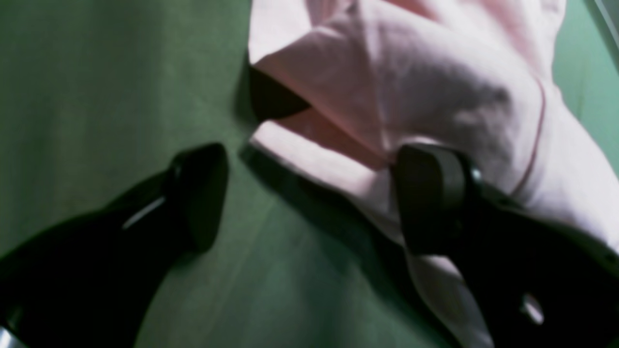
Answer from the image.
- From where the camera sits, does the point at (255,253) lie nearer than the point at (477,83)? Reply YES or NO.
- NO.
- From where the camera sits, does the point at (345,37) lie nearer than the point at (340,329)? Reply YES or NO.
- YES.
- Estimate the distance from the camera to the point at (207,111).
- Roughly 4.4 inches.
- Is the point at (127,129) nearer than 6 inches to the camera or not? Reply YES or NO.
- YES.
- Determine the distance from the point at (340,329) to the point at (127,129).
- Roughly 5.0 inches.
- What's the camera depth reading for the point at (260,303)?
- Roughly 4.4 inches.
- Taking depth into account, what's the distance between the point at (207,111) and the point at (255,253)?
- Roughly 2.5 inches.
